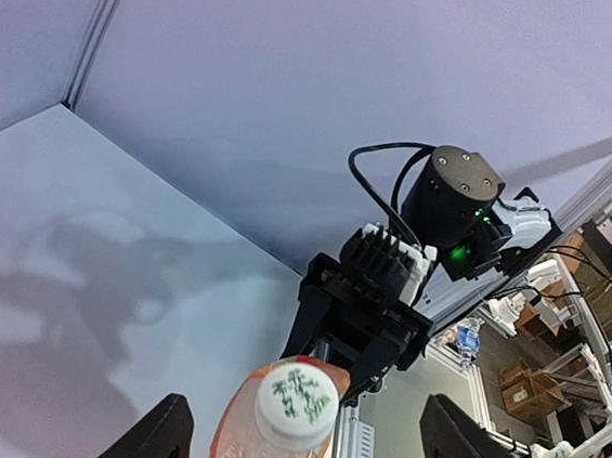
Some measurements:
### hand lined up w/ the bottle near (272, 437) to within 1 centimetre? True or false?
False.

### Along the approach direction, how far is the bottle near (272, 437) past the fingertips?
1.1 centimetres.

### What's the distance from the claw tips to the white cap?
2.3 centimetres.

